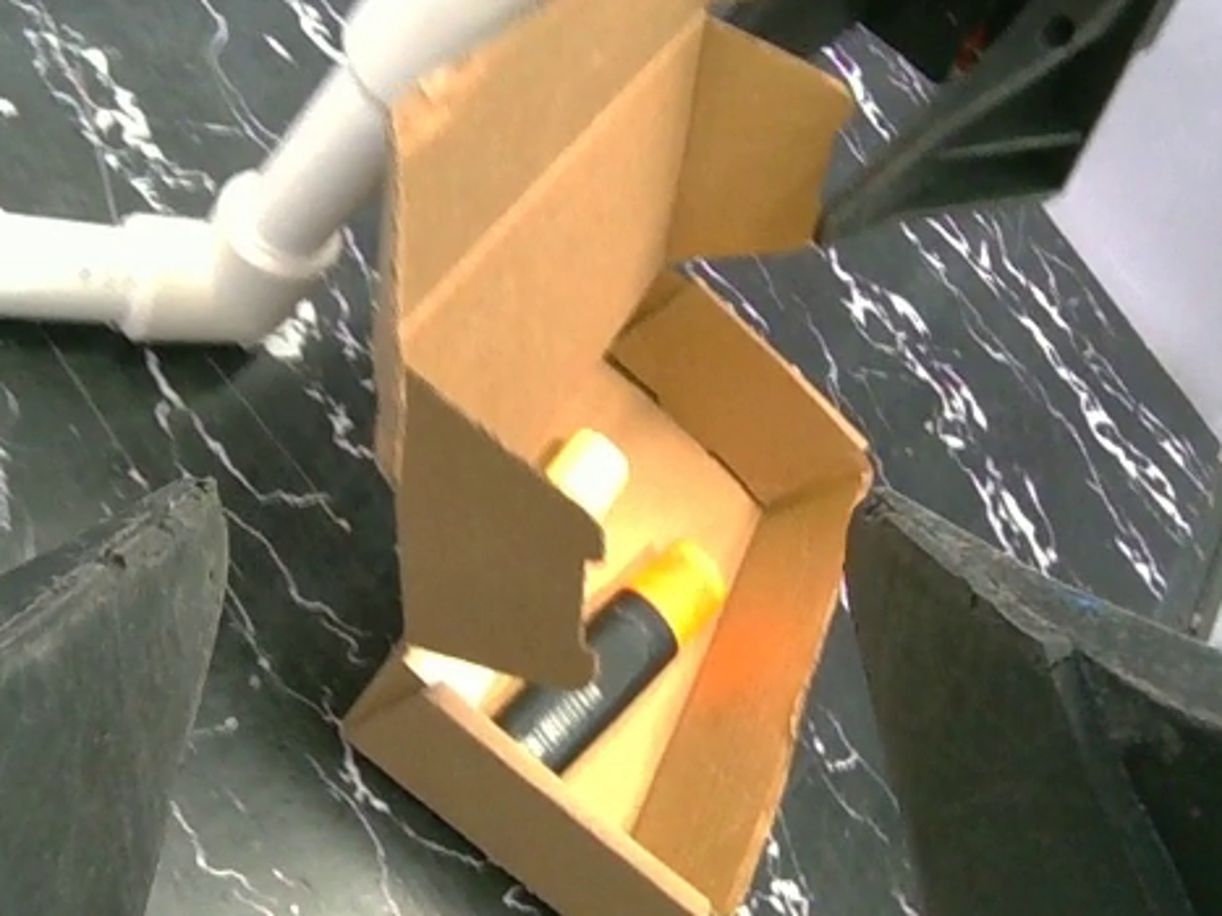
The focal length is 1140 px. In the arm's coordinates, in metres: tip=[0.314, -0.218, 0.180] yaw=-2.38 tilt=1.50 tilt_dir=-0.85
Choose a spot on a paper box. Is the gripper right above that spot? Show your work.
Paper box: pixel (613, 153)
Going straight down, the gripper lands at: (144, 787)
Gap right in the image ≈ 0.053 m
Gap up in the image ≈ 0.136 m
Image right, in the arm's axes = (cos(yaw), sin(yaw)) = (cos(-2.38), sin(-2.38)) = (-0.724, -0.690)
Image up, in the arm's axes = (-sin(yaw), cos(yaw)) = (0.690, -0.724)
Move = gap right * image right + gap up * image up = 0.053 * (-0.724, -0.690) + 0.136 * (0.690, -0.724) = (0.055, -0.135) m
Target = tip + move = (0.314, -0.218) + (0.055, -0.135) = (0.369, -0.353) m
Distance to move = sqrt(0.055^2 + (-0.135)^2) = 0.146 m
Lined up (within 0.02 m)? 0.146 >= 0.02, so no
